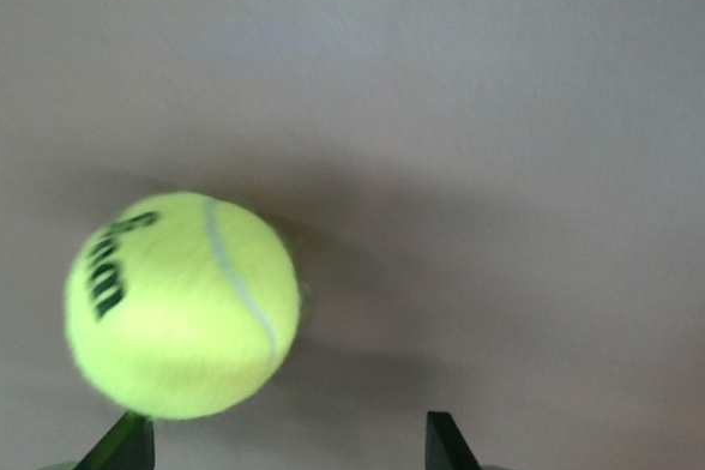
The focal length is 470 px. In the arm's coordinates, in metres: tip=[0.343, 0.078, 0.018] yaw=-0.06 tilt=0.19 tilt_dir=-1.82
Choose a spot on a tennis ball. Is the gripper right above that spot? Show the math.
Tennis ball: at (182, 306)
Spot straight below the gripper: (298, 384)
Offset right in the picture ≈ -0.021 m
Offset up in the picture ≈ 0.061 m
Picture right, in the arm's axes = (cos(yaw), sin(yaw)) = (cos(-0.06), sin(-0.06)) = (0.998, -0.060)
Picture up, in the arm's axes = (-sin(yaw), cos(yaw)) = (0.060, 0.998)
Move = offset right × picture right + offset up × picture up = -0.021 × (0.998, -0.060) + 0.061 × (0.060, 0.998) = (-0.017, 0.062) m
New position = tip + move = (0.343, 0.078) + (-0.017, 0.062) = (0.326, 0.140) m
Length of the move = √((-0.017)² + 0.062²) = 0.064 m
Lined up (within 0.02 m)? 0.064 ≥ 0.02, so no
